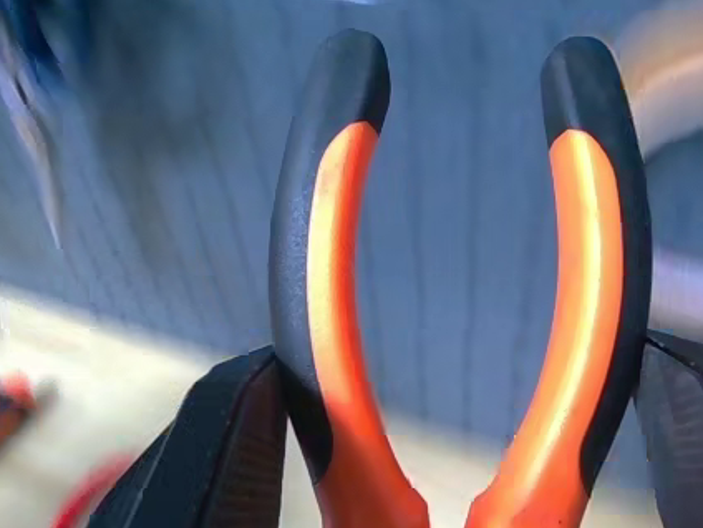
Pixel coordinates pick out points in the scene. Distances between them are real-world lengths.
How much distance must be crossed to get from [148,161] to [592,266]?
27.1 cm

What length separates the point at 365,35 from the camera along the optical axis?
10.3cm

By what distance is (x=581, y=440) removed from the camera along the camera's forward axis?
8.2cm

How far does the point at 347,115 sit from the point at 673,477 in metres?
0.067

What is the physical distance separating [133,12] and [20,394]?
0.883 ft

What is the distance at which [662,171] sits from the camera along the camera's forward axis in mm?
205

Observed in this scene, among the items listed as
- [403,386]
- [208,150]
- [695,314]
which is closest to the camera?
[695,314]

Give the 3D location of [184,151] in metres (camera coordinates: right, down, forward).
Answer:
(-0.074, -0.050, 0.304)

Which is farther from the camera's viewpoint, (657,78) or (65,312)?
(65,312)

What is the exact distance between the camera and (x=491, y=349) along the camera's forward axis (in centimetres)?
29.9

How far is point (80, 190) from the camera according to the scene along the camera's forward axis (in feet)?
1.199

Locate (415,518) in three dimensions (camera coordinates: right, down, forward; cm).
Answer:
(0.9, 3.4, 8.5)

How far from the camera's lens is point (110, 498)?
7.0 centimetres

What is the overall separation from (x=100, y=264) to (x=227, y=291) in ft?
0.328

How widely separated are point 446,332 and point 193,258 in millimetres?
145

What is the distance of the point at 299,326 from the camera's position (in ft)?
0.293

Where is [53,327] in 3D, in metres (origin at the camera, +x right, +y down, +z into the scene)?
(-0.209, 0.046, 0.473)

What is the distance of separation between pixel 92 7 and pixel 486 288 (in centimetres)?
19.6

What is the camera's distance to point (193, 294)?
1.259ft

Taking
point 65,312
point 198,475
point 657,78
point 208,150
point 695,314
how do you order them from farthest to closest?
point 65,312
point 208,150
point 695,314
point 657,78
point 198,475

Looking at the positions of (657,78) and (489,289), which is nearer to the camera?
(657,78)

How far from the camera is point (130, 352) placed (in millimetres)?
445

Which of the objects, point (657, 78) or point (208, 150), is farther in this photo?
point (208, 150)
